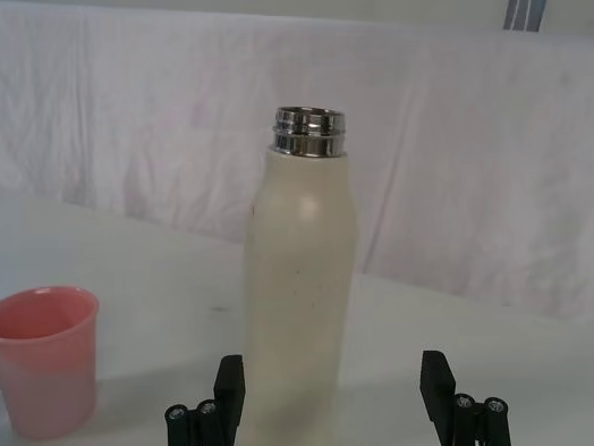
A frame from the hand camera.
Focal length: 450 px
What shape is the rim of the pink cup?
The rim of the cup is round.
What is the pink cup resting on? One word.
Table
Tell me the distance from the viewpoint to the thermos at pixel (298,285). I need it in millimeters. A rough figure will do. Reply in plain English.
242 mm from the camera.
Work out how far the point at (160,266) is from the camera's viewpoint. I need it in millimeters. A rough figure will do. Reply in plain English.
It's 566 mm away.
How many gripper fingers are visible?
There are two gripper fingers visible.
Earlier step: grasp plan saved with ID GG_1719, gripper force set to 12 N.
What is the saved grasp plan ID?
GG_1719
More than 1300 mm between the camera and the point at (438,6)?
No
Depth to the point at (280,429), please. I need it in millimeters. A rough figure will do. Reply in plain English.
About 274 mm.
